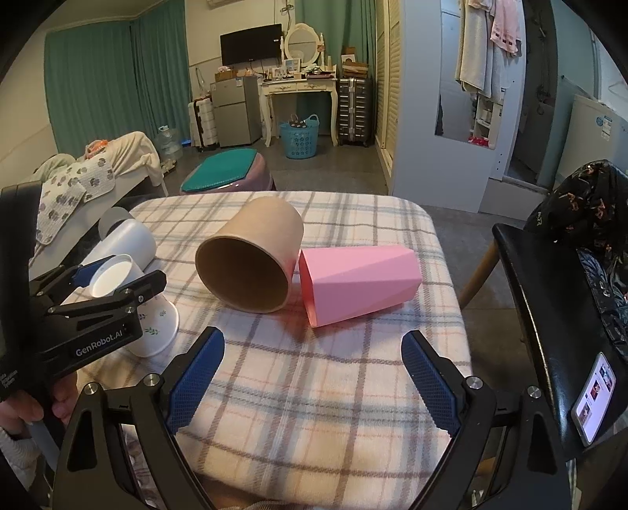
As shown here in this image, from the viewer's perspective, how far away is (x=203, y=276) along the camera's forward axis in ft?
0.68

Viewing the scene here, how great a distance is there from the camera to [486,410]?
0.05m

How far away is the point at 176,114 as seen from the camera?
8.161ft

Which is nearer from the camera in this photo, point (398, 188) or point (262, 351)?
point (262, 351)

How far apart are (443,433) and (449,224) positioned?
1291mm

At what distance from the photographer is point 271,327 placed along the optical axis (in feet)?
0.68

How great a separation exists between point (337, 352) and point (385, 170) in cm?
168.8

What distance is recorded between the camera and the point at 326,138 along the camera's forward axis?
2423 mm

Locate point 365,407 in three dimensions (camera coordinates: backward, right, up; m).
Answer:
(-0.152, 0.038, -0.105)

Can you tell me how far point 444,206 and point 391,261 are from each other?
137.7cm

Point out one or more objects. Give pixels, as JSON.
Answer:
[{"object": "phone", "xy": [592, 396]}]

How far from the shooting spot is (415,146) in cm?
108.7

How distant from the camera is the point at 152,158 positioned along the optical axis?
1.30 meters

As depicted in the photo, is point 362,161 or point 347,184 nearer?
point 347,184

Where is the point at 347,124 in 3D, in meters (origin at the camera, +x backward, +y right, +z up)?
(-2.041, 0.317, 1.345)

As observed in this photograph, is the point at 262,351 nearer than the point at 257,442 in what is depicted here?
No

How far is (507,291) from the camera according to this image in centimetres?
82.4

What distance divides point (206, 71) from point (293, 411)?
3.36 meters
